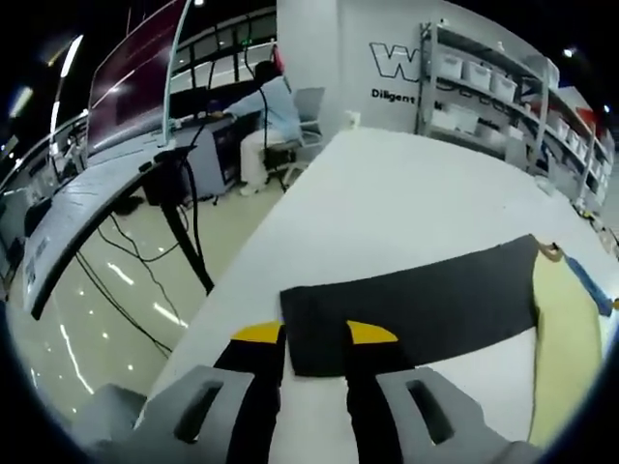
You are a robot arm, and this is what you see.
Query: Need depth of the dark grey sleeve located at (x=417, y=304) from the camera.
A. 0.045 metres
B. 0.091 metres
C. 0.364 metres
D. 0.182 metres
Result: D. 0.182 metres
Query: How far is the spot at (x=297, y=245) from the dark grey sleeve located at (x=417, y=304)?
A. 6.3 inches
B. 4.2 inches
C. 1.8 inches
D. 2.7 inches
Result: A. 6.3 inches
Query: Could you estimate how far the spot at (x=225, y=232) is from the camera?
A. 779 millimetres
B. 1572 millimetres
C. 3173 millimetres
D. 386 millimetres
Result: B. 1572 millimetres
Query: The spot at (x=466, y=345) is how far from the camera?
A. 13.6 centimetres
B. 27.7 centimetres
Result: A. 13.6 centimetres
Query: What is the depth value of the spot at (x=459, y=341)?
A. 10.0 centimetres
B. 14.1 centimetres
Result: B. 14.1 centimetres
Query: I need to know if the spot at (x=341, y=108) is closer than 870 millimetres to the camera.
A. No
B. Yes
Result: A. No
